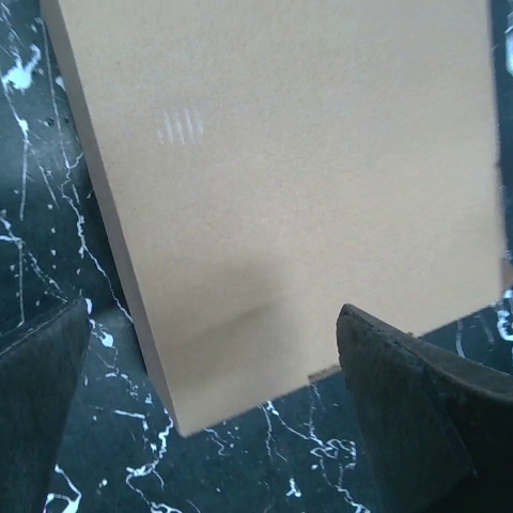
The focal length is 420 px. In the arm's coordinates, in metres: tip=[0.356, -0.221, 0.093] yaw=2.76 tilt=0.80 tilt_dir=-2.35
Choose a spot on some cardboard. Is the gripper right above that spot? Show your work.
Cardboard: pixel (291, 155)
Spot straight below the gripper: (197, 302)
Gap right in the image ≈ 0.039 m
Gap up in the image ≈ 0.056 m
Image right, in the arm's axes = (cos(yaw), sin(yaw)) = (cos(2.76), sin(2.76)) = (-0.928, 0.372)
Image up, in the arm's axes = (-sin(yaw), cos(yaw)) = (-0.372, -0.928)
Move = gap right × image right + gap up × image up = 0.039 × (-0.928, 0.372) + 0.056 × (-0.372, -0.928) = (-0.057, -0.037) m
Target = tip + move = (0.356, -0.221) + (-0.057, -0.037) = (0.299, -0.258) m
Length of the move = √((-0.057)² + (-0.037)²) = 0.068 m
Lined up (within 0.02 m)? 0.068 ≥ 0.02, so no
